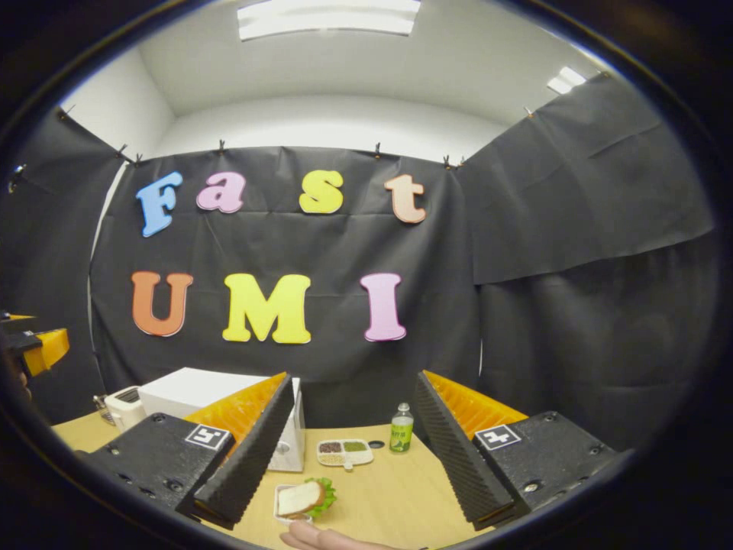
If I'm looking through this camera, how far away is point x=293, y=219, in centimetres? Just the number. 96.0
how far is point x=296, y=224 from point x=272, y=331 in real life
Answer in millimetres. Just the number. 499
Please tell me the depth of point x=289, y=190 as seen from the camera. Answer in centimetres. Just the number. 98.2
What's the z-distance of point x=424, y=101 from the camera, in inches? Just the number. 68.5
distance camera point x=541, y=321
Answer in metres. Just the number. 0.680
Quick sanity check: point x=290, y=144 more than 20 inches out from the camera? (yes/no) yes
